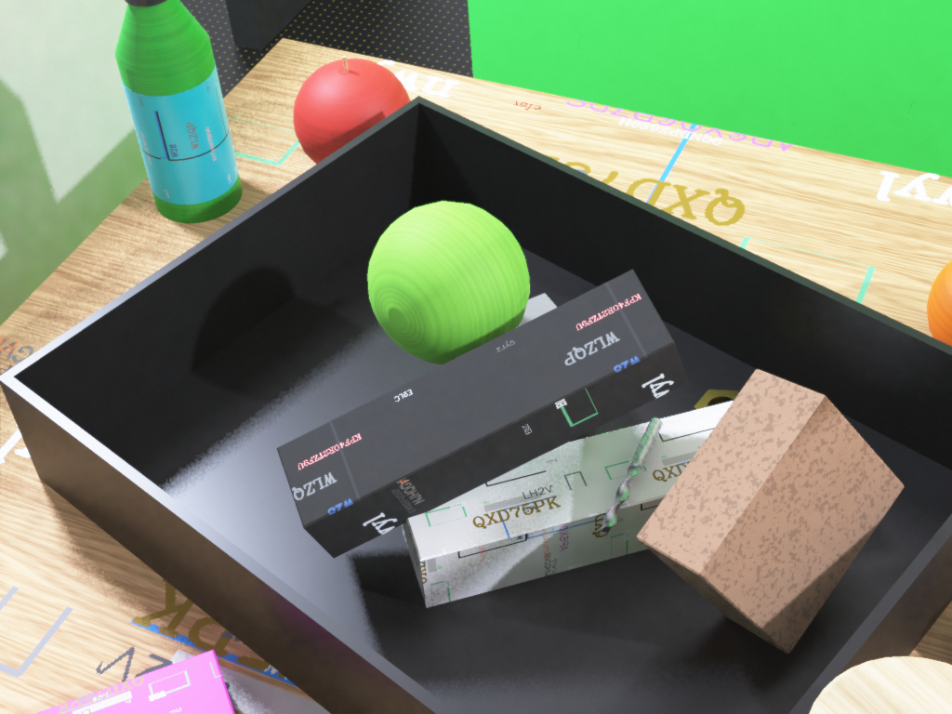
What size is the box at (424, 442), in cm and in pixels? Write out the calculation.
Real size ≈ 18.3 cm
Endpoints: (296, 507), (663, 324)
Apparent size = √((663 - 296)² + (507 - 324)²) = 410 px
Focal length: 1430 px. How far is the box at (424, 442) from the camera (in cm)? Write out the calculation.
Distance = focal length × real size / apparent size = 1430 × 18.3 / 410 = 63.8 cm
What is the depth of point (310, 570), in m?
0.69
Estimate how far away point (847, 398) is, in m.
0.73
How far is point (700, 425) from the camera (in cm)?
69.3
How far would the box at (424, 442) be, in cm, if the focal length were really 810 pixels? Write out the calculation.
Distance = focal length × real size / apparent size = 810 × 18.3 / 410 = 36.2 cm
